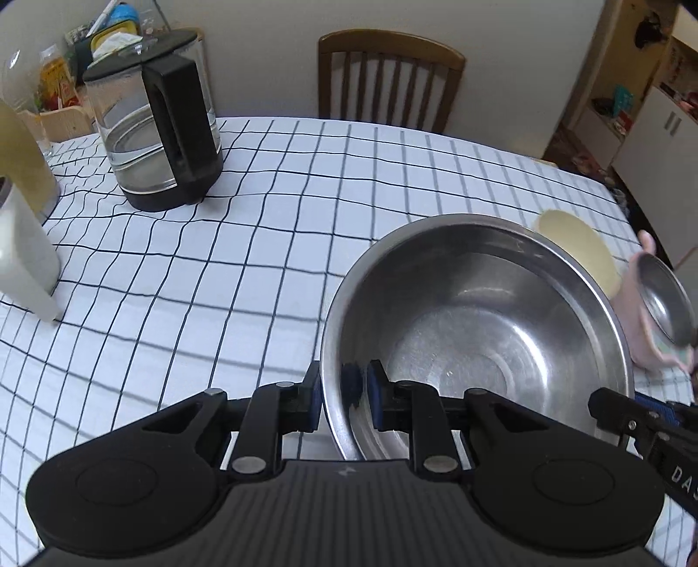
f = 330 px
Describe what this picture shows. A black gripper is at a large shiny metal bowl over a table with a white and dark grid pattern, with a clear jug and a wooden chair further back.
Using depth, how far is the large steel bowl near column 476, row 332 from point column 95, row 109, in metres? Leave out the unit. 0.394
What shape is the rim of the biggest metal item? Its rim is round.
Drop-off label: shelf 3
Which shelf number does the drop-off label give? The label gives shelf 3.
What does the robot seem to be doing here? Handling a metal bowl
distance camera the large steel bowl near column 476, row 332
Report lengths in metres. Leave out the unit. 0.194
